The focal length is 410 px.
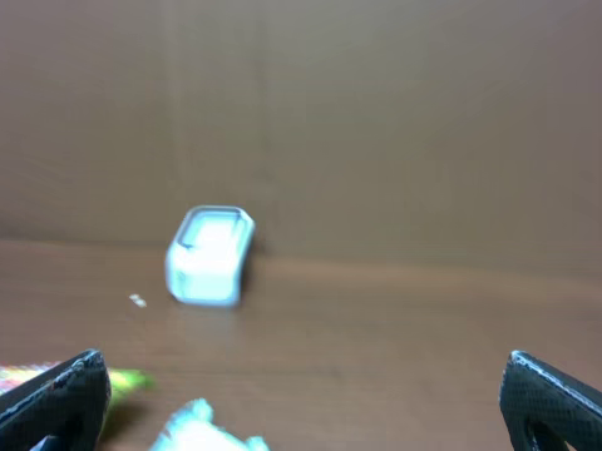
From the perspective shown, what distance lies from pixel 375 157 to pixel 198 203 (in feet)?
0.97

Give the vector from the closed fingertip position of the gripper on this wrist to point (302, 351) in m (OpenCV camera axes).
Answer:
(0.002, 0.101, 0.344)

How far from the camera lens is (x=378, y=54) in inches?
21.71

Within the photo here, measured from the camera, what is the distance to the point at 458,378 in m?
0.40

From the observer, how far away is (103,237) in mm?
730

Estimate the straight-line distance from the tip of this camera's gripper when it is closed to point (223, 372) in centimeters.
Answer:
34.0

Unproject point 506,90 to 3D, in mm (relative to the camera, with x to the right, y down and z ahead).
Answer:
(273, -180, 537)

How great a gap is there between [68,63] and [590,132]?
770mm

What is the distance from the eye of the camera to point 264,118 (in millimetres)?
608

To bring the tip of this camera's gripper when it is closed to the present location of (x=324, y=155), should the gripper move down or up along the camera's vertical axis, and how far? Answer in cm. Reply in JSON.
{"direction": "up", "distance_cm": 13.9}

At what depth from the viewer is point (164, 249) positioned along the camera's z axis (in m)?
0.71

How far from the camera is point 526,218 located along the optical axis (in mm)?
586

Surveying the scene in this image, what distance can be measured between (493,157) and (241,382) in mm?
446

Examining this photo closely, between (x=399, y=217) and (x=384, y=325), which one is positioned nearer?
(x=384, y=325)

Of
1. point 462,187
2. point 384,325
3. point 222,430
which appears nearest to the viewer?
point 222,430

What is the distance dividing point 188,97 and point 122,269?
0.29m

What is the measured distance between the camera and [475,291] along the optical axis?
559 mm

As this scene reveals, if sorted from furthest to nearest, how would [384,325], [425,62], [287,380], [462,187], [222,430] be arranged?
1. [462,187]
2. [425,62]
3. [384,325]
4. [287,380]
5. [222,430]

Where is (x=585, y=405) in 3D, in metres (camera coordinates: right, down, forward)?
(0.047, 0.030, 0.067)

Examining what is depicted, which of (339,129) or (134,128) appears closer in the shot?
(339,129)

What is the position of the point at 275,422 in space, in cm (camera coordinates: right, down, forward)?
(-2.2, 16.9, 34.6)

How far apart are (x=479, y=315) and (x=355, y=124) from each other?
30.6 centimetres

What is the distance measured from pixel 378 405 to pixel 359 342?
94 millimetres

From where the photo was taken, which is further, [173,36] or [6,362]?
[173,36]

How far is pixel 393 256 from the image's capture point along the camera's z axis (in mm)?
641

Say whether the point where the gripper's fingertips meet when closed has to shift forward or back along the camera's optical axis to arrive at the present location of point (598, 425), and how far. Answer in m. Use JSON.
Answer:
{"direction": "back", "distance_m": 0.031}

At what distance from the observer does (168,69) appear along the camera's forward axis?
24.03 inches
